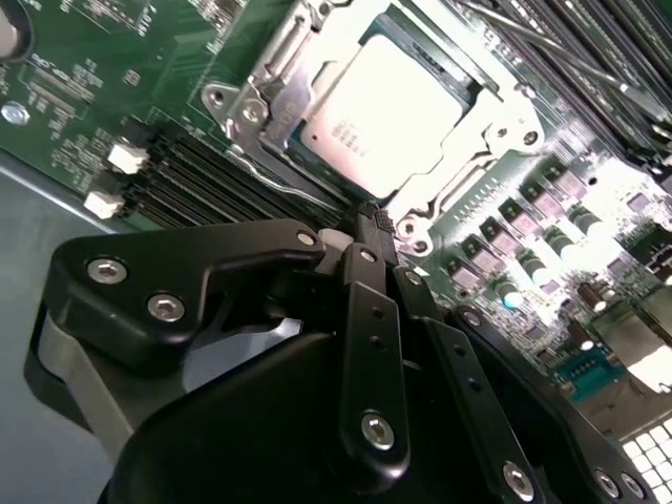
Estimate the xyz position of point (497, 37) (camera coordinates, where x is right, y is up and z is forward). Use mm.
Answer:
(51, 66, 129)

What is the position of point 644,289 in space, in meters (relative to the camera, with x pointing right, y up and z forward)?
(0.135, -0.018, 0.179)

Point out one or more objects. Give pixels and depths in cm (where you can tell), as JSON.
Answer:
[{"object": "green board", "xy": [72, 95], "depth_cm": 13.9}, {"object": "cpu cover", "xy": [494, 131], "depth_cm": 13.9}, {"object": "thin wire lever", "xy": [279, 187]}, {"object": "bright square processor", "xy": [394, 109], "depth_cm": 13.4}]

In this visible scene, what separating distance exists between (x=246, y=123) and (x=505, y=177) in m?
0.095

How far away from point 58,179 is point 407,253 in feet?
0.448

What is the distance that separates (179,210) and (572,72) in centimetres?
14.5

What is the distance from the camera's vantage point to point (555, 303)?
0.604 feet

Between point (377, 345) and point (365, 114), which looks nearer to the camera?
point (377, 345)

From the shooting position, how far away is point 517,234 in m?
0.164

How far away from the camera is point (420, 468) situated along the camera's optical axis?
6.9 cm

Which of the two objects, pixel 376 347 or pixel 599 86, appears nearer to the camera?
pixel 376 347

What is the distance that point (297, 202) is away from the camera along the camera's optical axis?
158 millimetres

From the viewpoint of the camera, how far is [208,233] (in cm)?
9.7

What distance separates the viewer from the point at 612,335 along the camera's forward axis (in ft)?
0.585

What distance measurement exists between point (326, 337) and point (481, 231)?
3.92 inches

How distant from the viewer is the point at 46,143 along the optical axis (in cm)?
14.7

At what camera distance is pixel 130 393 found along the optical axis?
67 mm

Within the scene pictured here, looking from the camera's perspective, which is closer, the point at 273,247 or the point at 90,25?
the point at 273,247
